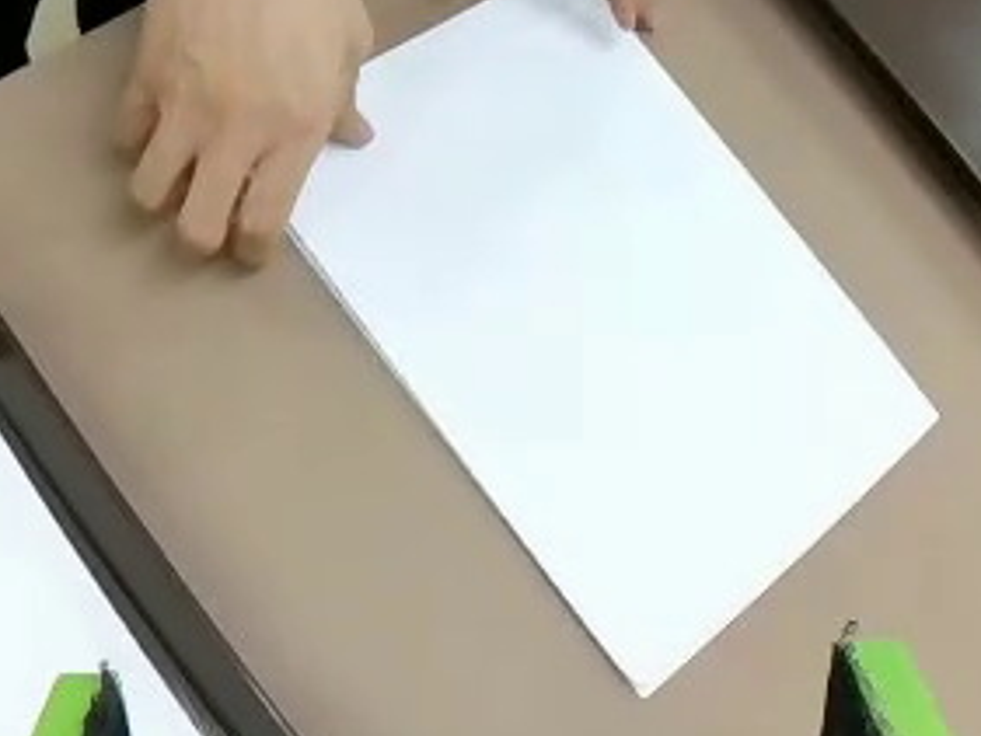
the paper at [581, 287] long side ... 29.9 centimeters
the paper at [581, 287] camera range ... 56.4 centimeters
